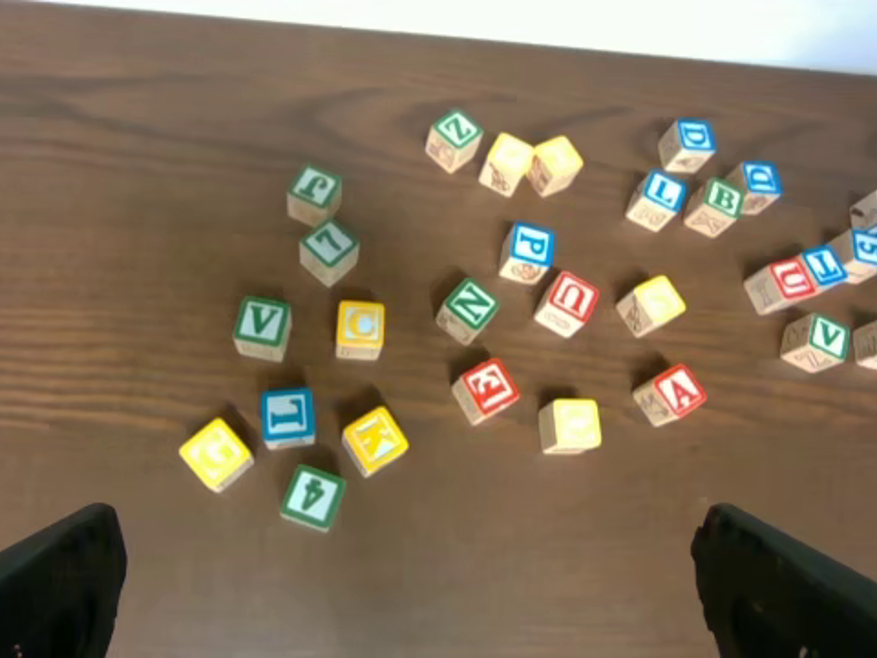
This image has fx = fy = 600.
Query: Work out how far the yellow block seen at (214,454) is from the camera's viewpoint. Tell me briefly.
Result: It's about 13.5 inches away.
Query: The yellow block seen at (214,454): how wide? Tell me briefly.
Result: It's about 1.2 inches across.
